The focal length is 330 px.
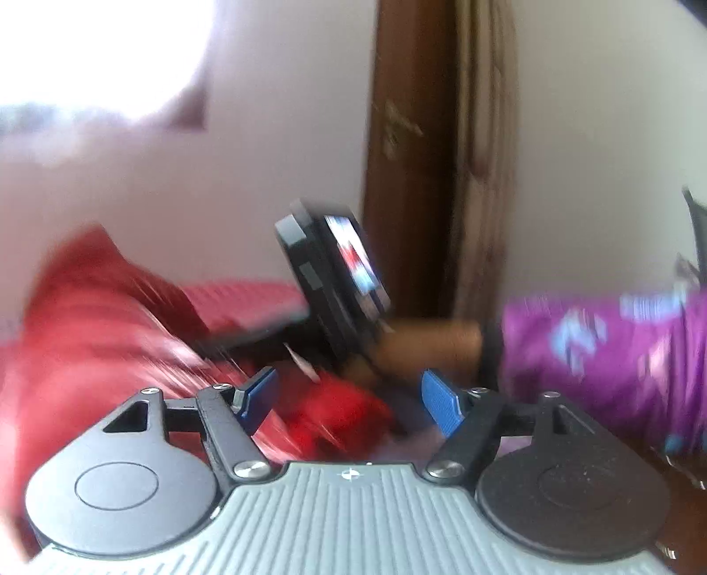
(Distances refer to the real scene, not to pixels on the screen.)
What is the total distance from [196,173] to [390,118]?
0.60 m

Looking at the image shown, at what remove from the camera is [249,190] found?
644 millimetres

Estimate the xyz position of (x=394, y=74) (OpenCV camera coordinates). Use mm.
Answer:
(136, -669, 831)

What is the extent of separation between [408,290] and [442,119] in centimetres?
65.0

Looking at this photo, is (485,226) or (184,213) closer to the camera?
(184,213)

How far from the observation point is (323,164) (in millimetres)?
756

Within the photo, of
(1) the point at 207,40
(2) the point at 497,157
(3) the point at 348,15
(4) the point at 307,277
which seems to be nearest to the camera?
(4) the point at 307,277

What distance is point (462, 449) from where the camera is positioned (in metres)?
0.07

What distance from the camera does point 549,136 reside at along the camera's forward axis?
3.502 feet

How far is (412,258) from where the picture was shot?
3.654 ft

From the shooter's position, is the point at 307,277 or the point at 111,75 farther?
the point at 111,75

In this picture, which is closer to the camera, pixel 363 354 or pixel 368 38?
pixel 363 354

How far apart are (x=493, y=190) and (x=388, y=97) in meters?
0.64

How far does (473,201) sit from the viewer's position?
1207mm

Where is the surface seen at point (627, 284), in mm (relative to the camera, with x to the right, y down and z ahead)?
(998, -39, 863)

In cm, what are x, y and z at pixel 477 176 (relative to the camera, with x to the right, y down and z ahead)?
(50.7, -47.0, 118.0)

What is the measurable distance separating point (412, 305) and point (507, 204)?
65.5 cm

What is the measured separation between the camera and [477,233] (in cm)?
126.0

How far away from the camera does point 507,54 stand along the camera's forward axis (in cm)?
105.4

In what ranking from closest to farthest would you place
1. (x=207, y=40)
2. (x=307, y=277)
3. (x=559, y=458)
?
(x=559, y=458) < (x=307, y=277) < (x=207, y=40)

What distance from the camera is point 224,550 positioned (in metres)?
0.04

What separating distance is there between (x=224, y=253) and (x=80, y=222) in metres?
0.31

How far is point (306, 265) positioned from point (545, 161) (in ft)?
4.38
